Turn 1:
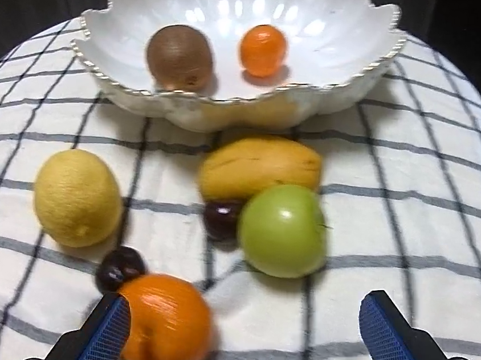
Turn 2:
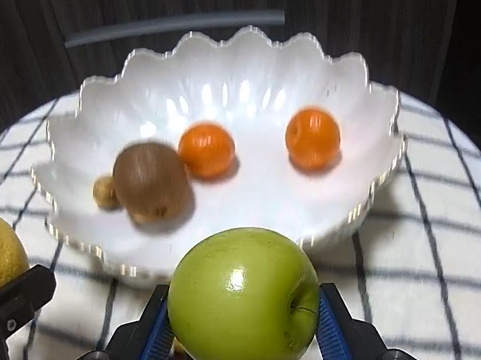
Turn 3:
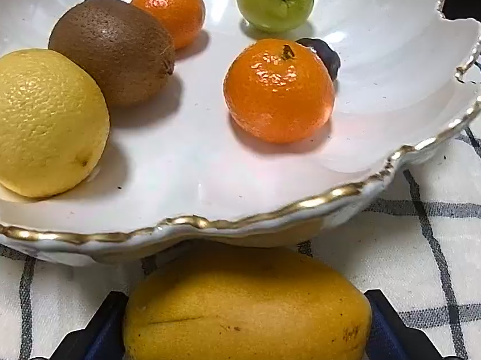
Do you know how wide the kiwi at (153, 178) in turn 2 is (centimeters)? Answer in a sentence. I'd say 5.4 cm.
